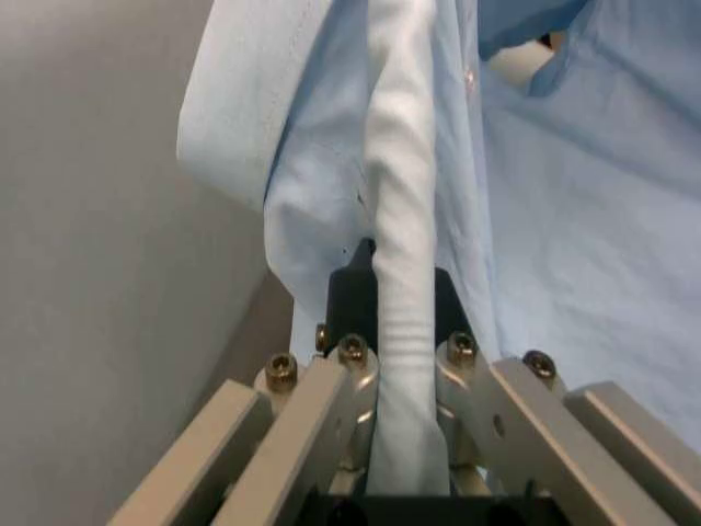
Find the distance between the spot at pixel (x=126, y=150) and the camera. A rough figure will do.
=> Maybe 358mm.
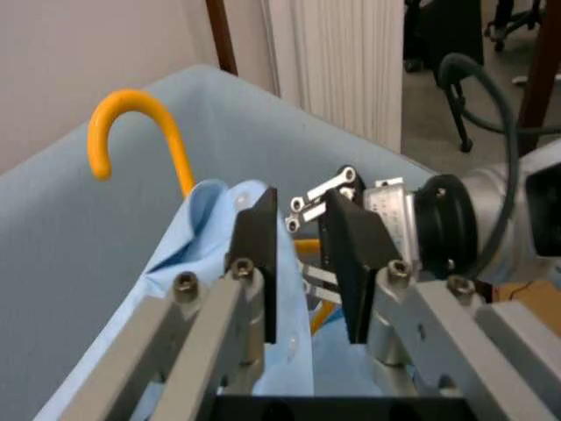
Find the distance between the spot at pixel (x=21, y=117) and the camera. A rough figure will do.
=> Maybe 532mm.
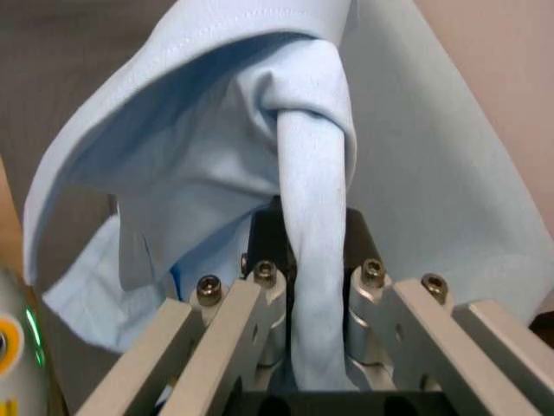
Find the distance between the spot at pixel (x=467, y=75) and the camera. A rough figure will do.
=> Maybe 607mm.
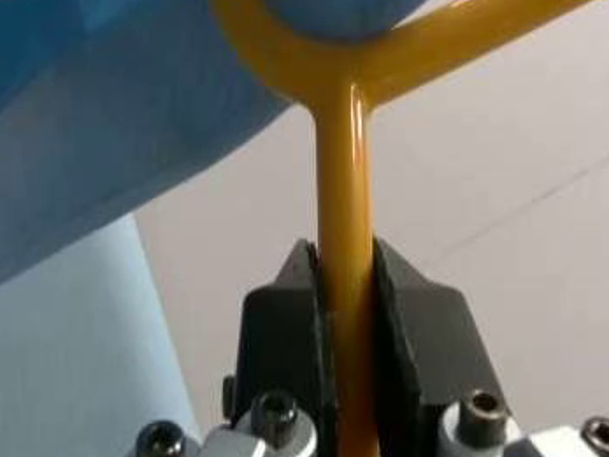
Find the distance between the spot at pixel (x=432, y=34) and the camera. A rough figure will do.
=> Maybe 135mm.
